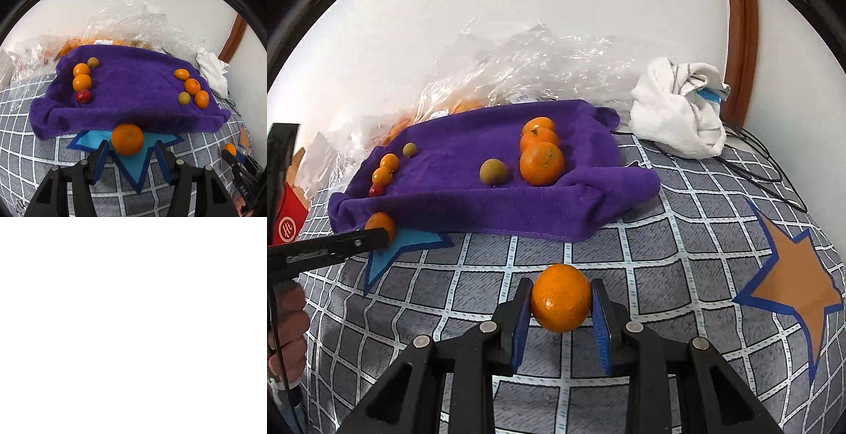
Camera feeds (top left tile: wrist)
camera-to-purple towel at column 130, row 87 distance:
0.186 m
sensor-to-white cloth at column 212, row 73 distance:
0.246 m
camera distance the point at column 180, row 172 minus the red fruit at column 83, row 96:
-0.073 m
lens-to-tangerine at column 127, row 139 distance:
0.110 m
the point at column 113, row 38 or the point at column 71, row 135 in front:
The point at column 71, row 135
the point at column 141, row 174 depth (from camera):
0.117 m
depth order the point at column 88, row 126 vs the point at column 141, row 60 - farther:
The point at column 141, row 60
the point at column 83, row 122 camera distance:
0.115 m
